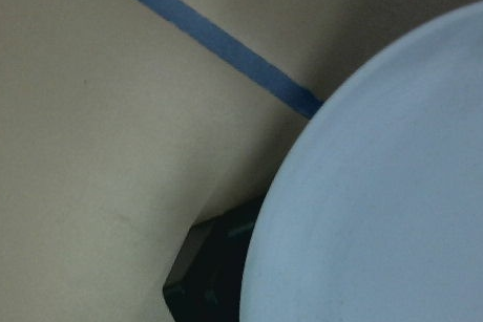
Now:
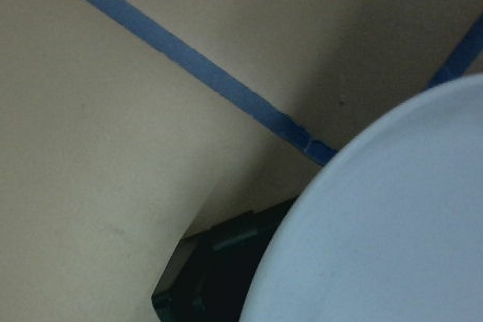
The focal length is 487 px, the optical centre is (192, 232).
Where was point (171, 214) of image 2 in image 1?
[181, 198]
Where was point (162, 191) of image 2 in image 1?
[170, 173]
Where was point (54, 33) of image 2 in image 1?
[53, 2]
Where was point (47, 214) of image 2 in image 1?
[48, 200]
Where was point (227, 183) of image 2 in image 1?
[241, 164]
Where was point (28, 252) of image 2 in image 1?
[28, 241]
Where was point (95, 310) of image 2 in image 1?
[99, 303]
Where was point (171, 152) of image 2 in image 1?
[181, 131]
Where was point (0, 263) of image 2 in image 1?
out of view
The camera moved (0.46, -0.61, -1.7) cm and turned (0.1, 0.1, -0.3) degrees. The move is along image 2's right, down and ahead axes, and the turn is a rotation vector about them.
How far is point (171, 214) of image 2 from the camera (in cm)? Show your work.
In image 1: (181, 198)
Lens distortion: small
Corrected for the turn = (181, 198) rotated by (-0.1, -0.1, 0.3) degrees = (180, 199)
Parallax in y = 199 − 214 = -15 px
Pixels from centre = 199 − 232 = -33 px
Depth = (focal length × move down − pixels from centre × move ahead) ÷ parallax = (487 × (-0.61) − (-33) × (-1.7)) ÷ (-15) = (-297.07 − 56.1) ÷ (-15) = -353.17 ÷ (-15) = 23.5 cm
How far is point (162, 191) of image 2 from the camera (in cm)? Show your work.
In image 1: (170, 173)
Lens distortion: small
Corrected for the turn = (170, 173) rotated by (-0.1, -0.1, 0.3) degrees = (169, 174)
Parallax in y = 174 − 191 = -17 px
Pixels from centre = 174 − 232 = -58 px
Depth = (focal length × move down − pixels from centre × move ahead) ÷ parallax = (487 × (-0.61) − (-58) × (-1.7)) ÷ (-17) = (-297.07 − 98.6) ÷ (-17) = -395.67 ÷ (-17) = 23.3 cm
